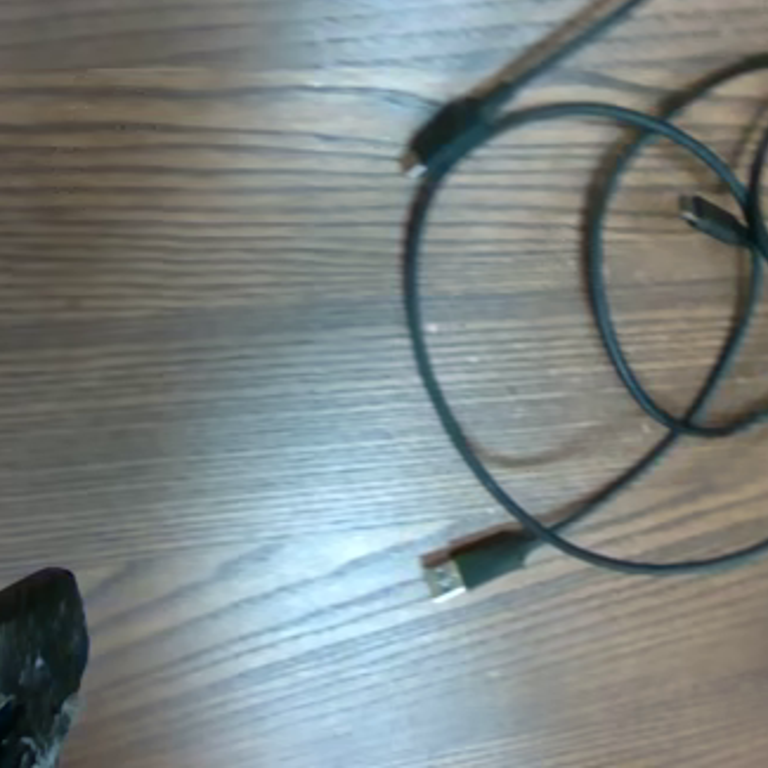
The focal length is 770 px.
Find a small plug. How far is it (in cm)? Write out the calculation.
Pixel: (490, 556)
Endpoints: (425, 582), (538, 539)
Span in the image = √((538 − 425)² + (582 − 539)²) = 121 px
Real span ≈ 4.8 cm
Depth = focal length × real span / span in the image = 770 × 4.8 / 121 = 30.5 cm
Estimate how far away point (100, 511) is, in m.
0.26
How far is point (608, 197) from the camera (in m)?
0.26
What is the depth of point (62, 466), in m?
0.25
